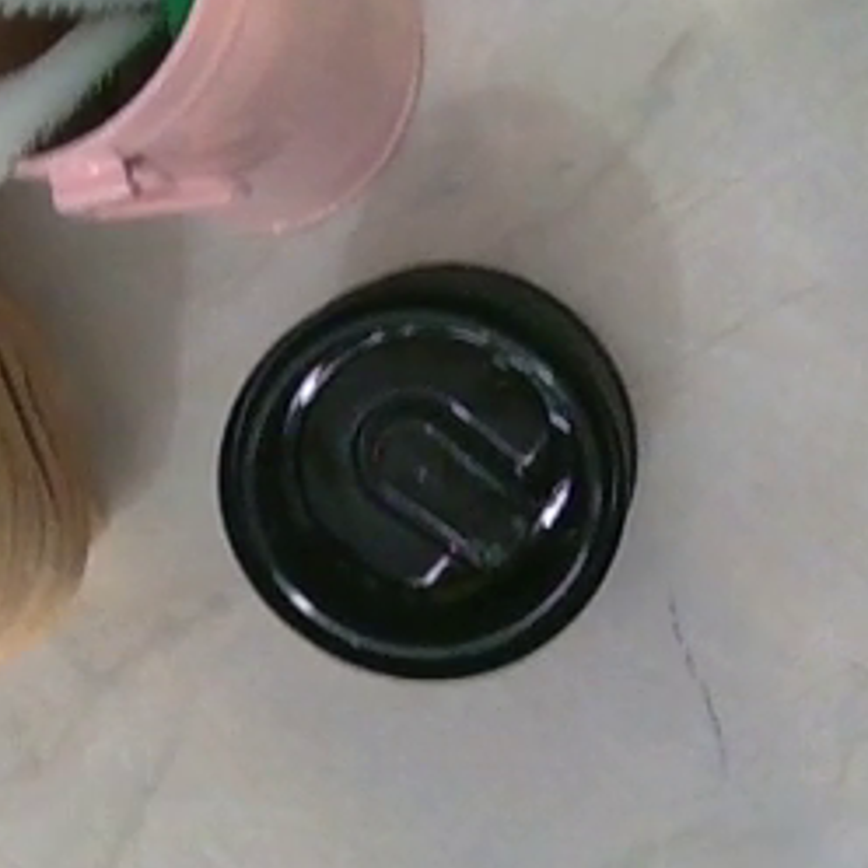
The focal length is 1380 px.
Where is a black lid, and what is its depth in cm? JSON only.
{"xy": [432, 446], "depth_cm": 31.9}
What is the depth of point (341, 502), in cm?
32.8
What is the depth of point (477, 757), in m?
0.354
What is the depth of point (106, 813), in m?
0.393
